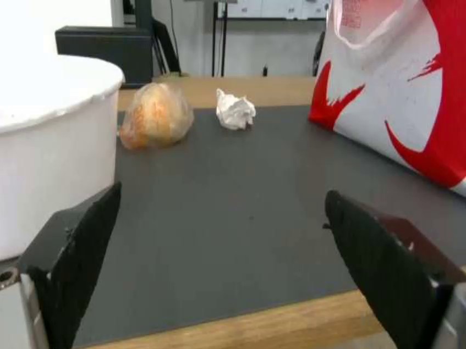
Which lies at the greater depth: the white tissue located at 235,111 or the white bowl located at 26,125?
The white tissue
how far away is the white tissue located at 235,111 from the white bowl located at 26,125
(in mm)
302 millimetres
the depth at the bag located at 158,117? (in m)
0.372 metres
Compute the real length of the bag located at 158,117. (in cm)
10.0 centimetres
